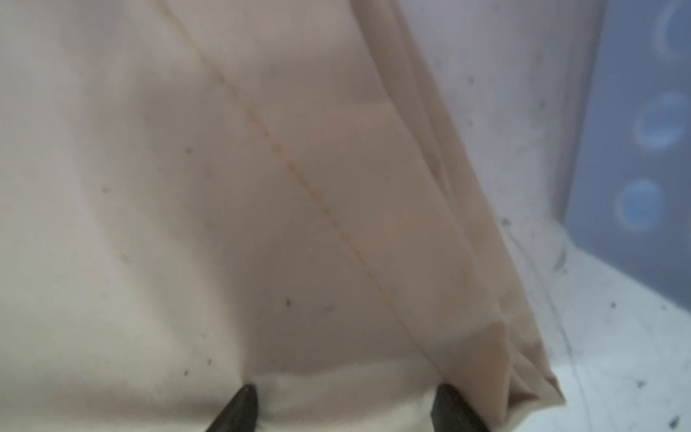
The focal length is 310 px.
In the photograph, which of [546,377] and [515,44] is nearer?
[515,44]

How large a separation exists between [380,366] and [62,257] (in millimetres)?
89

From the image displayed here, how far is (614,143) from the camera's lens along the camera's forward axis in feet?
0.22

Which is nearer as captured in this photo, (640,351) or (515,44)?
(515,44)

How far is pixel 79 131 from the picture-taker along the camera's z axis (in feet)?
0.23

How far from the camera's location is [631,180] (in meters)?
0.06

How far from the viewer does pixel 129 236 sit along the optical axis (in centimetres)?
7.8

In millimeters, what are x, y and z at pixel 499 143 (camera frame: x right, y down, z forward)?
(39, -17, 79)

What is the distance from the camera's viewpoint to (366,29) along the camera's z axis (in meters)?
0.07

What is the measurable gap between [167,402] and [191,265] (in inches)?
1.69

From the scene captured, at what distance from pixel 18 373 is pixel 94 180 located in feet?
0.20

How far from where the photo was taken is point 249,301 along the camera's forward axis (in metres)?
0.08

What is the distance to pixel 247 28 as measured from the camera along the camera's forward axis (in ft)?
0.23

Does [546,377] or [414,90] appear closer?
[414,90]

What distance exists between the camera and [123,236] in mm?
78

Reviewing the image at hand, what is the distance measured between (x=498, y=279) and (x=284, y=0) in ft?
0.28

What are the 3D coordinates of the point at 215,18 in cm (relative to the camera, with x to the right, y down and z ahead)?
(-2.8, -4.0, 6.8)

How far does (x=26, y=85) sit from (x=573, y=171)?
0.431 feet

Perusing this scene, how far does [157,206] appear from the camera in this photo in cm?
7.7

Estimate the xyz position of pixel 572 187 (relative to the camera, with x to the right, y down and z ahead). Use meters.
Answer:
(0.059, -0.007, 0.080)

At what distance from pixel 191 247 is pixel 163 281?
1.2 centimetres
